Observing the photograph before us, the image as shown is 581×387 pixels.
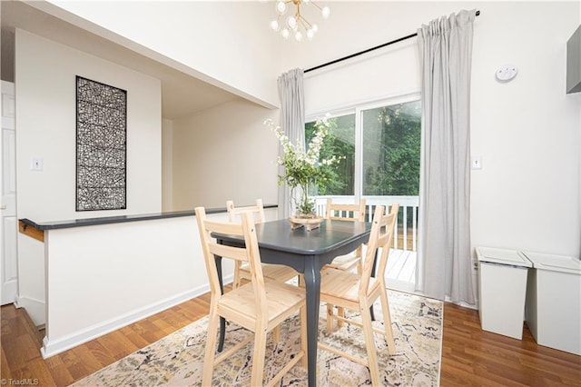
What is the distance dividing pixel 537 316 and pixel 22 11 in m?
4.43

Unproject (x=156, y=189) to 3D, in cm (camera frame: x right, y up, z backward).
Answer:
(-175, 5, -328)

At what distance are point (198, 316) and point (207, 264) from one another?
3.63 feet

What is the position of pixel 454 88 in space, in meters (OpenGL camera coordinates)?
(1.44, 0.92, -2.20)

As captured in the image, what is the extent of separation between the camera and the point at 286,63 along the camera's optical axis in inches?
140

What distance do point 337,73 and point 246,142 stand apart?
1663 millimetres

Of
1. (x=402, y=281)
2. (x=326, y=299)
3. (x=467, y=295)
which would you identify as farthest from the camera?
(x=402, y=281)

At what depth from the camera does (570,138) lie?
188 centimetres

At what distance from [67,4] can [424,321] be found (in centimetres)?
330

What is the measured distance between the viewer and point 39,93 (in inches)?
91.6

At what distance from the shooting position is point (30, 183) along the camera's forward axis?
2.30 meters

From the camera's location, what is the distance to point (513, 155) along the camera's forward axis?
208 centimetres

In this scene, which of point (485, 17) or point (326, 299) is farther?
point (485, 17)

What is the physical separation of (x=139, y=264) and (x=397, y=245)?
106 inches

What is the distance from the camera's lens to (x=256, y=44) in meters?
3.16

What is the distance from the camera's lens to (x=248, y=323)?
3.96 ft

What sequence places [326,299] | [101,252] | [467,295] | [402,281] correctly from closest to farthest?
[326,299] → [101,252] → [467,295] → [402,281]

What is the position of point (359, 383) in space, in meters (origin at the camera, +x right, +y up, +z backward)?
(0.38, -1.03, -1.36)

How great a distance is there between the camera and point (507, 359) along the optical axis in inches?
61.6

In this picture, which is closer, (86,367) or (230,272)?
(86,367)

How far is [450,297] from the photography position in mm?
2281

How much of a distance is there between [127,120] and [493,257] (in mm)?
3884

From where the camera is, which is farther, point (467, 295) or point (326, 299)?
point (467, 295)
